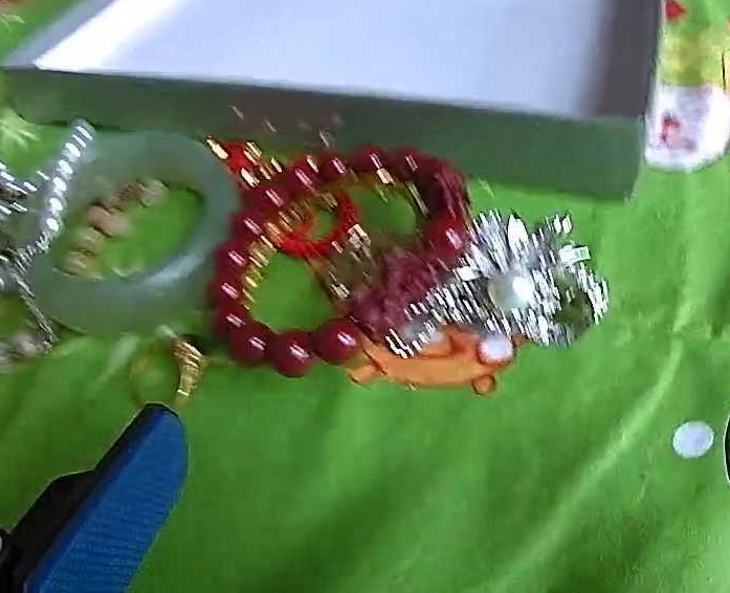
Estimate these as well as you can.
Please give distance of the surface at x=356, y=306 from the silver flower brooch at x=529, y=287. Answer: 4 cm
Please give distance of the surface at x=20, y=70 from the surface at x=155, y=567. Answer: 23 cm
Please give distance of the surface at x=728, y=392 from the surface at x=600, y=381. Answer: 3 cm
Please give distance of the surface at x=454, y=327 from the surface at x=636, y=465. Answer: 6 cm
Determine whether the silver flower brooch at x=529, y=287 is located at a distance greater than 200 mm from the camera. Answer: No
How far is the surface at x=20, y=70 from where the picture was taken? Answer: 26 cm
